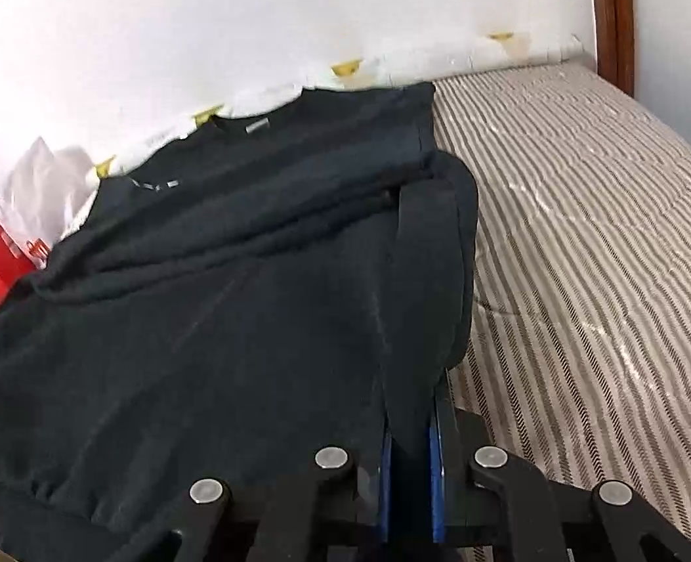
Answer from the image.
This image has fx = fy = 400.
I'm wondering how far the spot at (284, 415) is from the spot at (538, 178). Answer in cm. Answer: about 25.8 cm
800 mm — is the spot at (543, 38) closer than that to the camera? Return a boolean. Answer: true
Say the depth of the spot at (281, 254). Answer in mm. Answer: about 287 mm
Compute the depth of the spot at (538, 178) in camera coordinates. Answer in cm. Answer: about 29.4 cm
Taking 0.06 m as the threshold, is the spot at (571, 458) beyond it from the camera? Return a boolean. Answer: true
